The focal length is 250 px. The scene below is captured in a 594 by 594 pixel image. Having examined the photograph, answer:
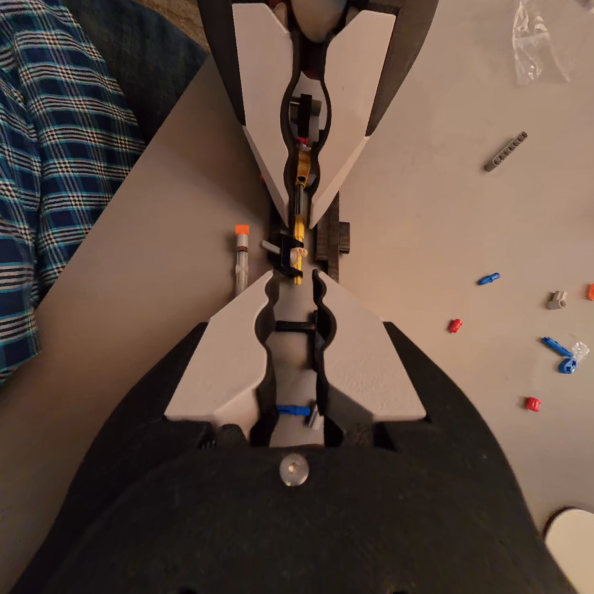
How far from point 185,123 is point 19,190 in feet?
0.350

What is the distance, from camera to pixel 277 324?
0.523 feet

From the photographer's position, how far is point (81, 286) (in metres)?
0.148

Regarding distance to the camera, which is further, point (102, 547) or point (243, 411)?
point (243, 411)

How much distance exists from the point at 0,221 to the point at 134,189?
78mm

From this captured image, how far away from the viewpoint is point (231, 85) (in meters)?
0.116

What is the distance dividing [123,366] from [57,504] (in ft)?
0.235

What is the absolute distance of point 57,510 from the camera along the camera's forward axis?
0.127 meters

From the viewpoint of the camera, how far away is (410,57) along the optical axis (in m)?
0.103

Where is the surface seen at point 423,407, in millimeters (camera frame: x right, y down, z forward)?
(33, 29, 65)

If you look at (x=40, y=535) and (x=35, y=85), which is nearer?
(x=40, y=535)

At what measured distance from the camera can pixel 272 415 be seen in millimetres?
153

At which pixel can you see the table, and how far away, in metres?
[418,225], 0.199 metres

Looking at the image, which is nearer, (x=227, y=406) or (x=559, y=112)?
(x=227, y=406)

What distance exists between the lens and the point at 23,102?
0.510ft

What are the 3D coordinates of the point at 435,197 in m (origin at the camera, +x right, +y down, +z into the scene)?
(0.115, -0.082, 0.207)

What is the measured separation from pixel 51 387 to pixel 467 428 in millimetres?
192

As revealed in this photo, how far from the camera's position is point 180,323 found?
15.4cm
